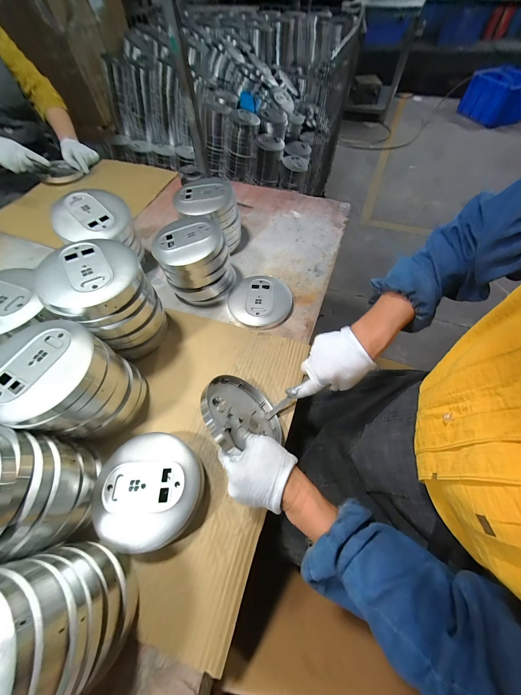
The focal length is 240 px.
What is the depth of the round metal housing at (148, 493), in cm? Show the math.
Edges: (146, 433), (146, 554)
Actual size ≈ 16.8 cm
Size in pixels = 554 − 433 = 121 px
Depth = focal length × actual size ÷ size in pixels = 240 × 16.8 ÷ 121 = 33.3 cm
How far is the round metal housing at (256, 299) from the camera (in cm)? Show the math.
Edges: (227, 303), (293, 303)
Actual size ≈ 14.1 cm
Size in pixels = 293 − 227 = 66 px
Depth = focal length × actual size ÷ size in pixels = 240 × 14.1 ÷ 66 = 51.3 cm
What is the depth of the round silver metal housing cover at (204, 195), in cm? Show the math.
Edges: (173, 199), (235, 196)
Actual size ≈ 13.6 cm
Size in pixels = √((235 − 173)² + (199 − 196)²) = 62 px
Depth = focal length × actual size ÷ size in pixels = 240 × 13.6 ÷ 62 = 52.6 cm
